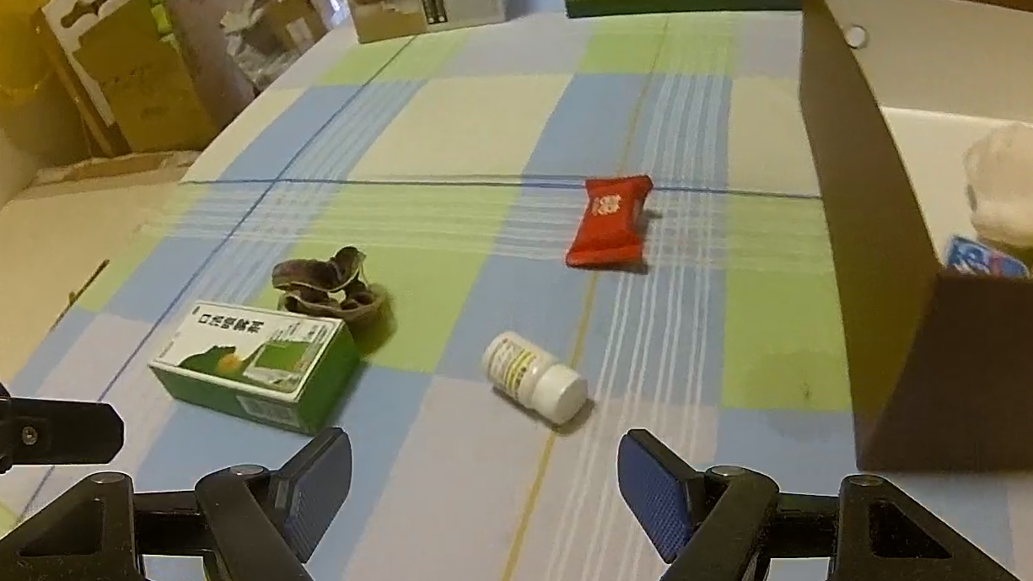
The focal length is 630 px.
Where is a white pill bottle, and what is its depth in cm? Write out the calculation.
Pixel: (534, 378)
Edges: (487, 347), (580, 412)
Size in the image = √((580 - 487)² + (412 - 347)²) = 113 px
Actual size ≈ 5.3 cm
Distance = focal length × actual size / size in the image = 630 × 5.3 / 113 = 29.5 cm
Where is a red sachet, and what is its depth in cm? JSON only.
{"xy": [610, 222], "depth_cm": 35.7}
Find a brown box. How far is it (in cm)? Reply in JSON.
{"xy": [892, 247], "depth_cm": 20.7}
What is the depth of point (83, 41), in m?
1.11
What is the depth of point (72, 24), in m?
1.19
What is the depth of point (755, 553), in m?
0.07
